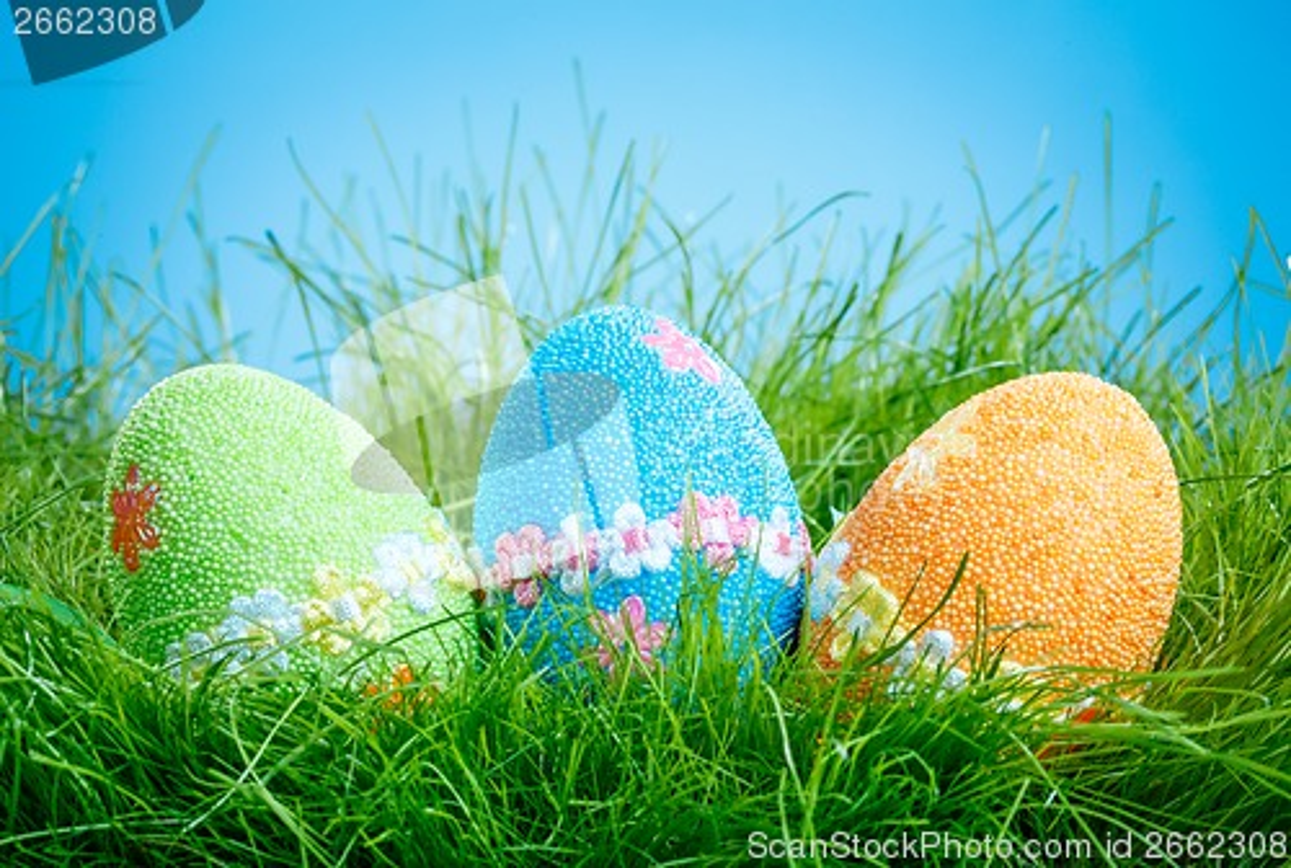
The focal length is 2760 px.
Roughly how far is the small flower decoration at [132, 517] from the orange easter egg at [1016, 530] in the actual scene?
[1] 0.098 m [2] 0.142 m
[2]
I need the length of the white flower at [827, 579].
0.013 m
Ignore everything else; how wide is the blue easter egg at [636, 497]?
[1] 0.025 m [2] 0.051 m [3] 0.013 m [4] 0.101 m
[2]
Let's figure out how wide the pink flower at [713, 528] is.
0.013 m
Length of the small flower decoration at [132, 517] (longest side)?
0.017 m
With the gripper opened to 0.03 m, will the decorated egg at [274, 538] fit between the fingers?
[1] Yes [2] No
[2]
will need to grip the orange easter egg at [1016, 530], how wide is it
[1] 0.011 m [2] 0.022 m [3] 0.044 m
[3]
